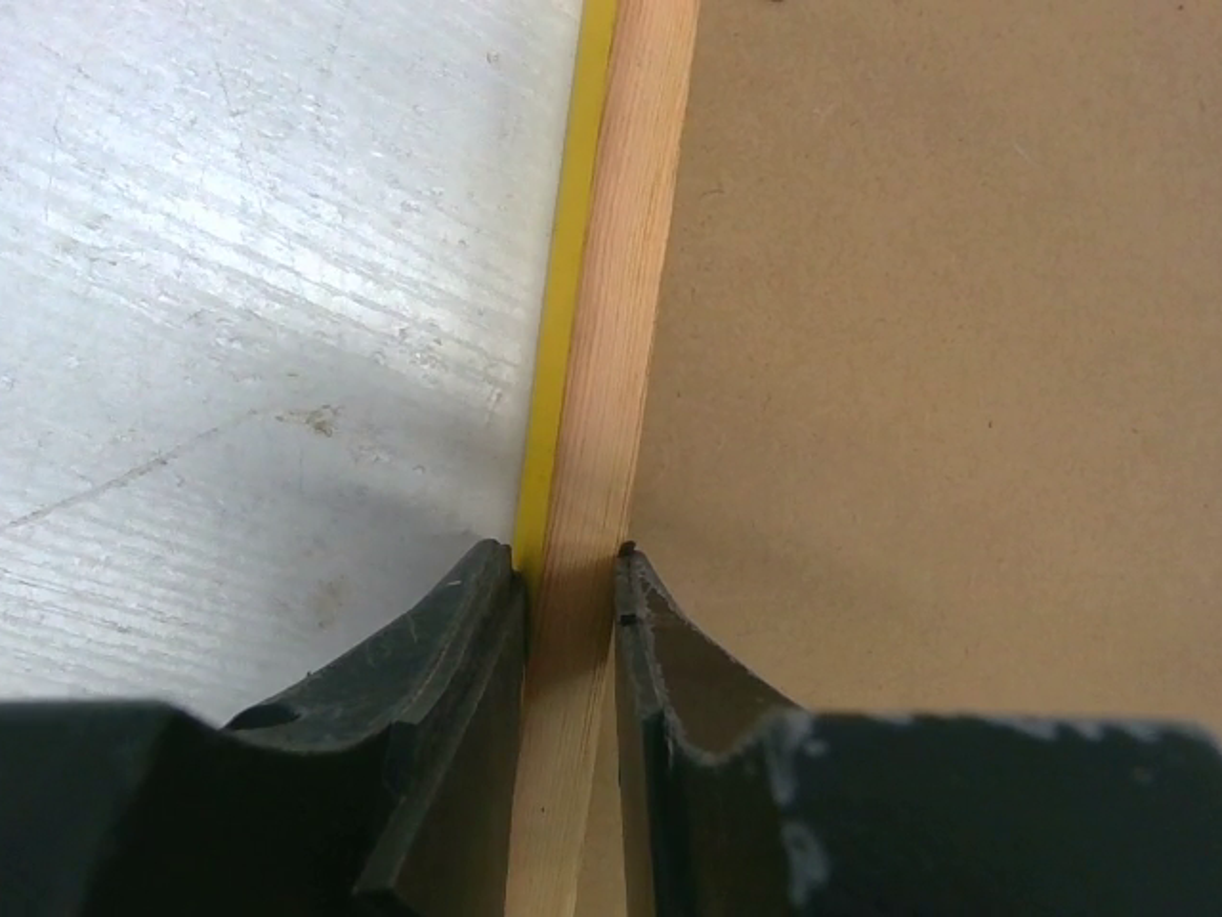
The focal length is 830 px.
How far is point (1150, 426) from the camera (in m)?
0.20
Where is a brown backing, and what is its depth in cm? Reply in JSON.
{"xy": [1022, 472], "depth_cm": 18.4}
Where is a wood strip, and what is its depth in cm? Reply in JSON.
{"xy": [634, 186], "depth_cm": 14.9}
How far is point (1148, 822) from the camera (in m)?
0.03
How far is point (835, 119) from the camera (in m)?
0.16
